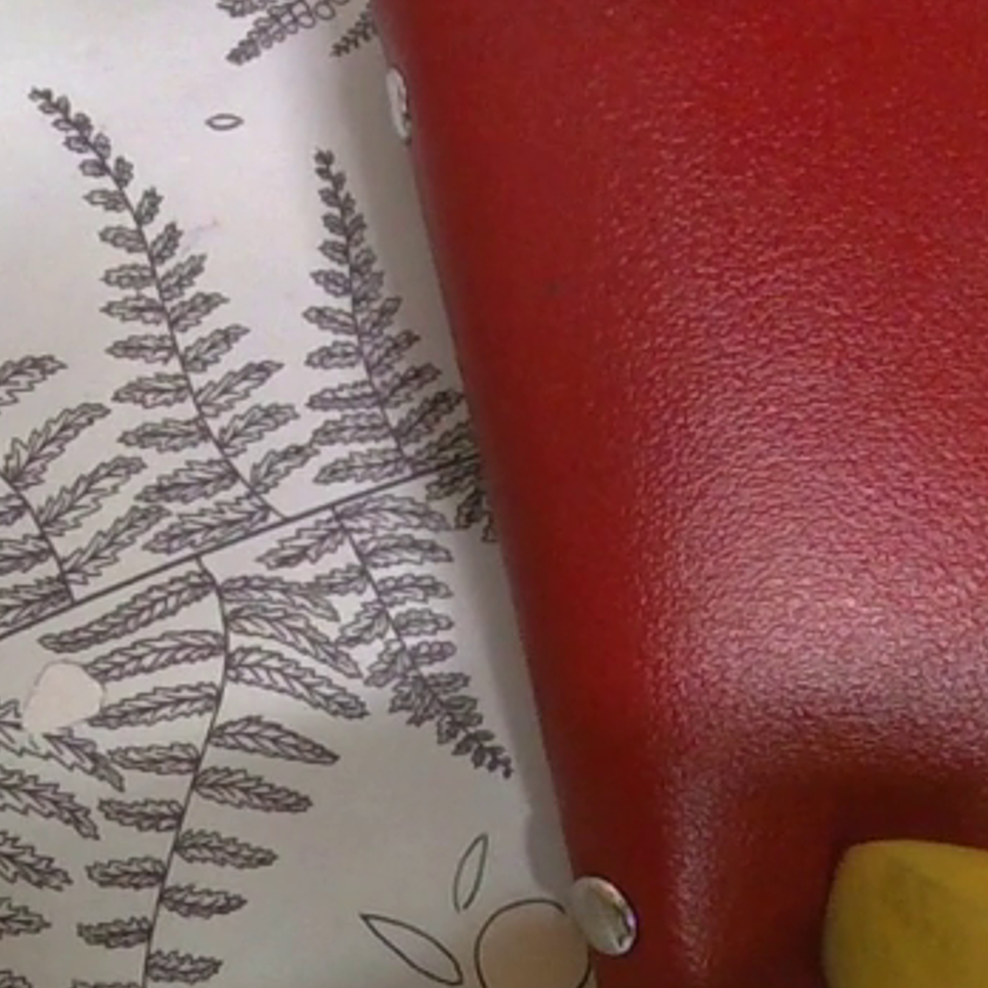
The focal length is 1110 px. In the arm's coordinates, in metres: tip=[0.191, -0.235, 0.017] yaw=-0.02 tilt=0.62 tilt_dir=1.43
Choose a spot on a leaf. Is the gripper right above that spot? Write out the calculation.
Leaf: pixel (424, 952)
Going straight down, the gripper lands at: (362, 876)
Gap right in the picture ≈ 0.005 m
Gap up in the picture ≈ -0.007 m
Picture right, in the arm's axes = (cos(yaw), sin(yaw)) = (cos(-0.02), sin(-0.02)) = (1.000, -0.020)
Picture up, in the arm's axes = (-sin(yaw), cos(yaw)) = (0.020, 1.000)
Move = gap right × picture right + gap up × picture up = 0.005 × (1.000, -0.020) + (-0.007) × (0.020, 1.000) = (0.005, -0.007) m
Target = tip + move = (0.191, -0.235) + (0.005, -0.007) = (0.196, -0.242) m
Distance to move = √(0.005² + (-0.007)²) = 0.009 m
Lined up (within 0.02 m)? 0.009 < 0.02, so yes
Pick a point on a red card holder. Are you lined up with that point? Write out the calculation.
Red card holder: pixel (827, 114)
Going straight down, the gripper lands at: (362, 876)
Gap right in the picture ≈ 0.038 m
Gap up in the picture ≈ 0.063 m
Picture right, in the arm's axes = (cos(yaw), sin(yaw)) = (cos(-0.02), sin(-0.02)) = (1.000, -0.020)
Picture up, in the arm's axes = (-sin(yaw), cos(yaw)) = (0.020, 1.000)
Move = gap right × picture right + gap up × picture up = 0.038 × (1.000, -0.020) + 0.063 × (0.020, 1.000) = (0.039, 0.062) m
Target = tip + move = (0.191, -0.235) + (0.039, 0.062) = (0.230, -0.173) m
Distance to move = √(0.039² + 0.062²) = 0.073 m
Lined up (within 0.02 m)? 0.073 ≥ 0.02, so no
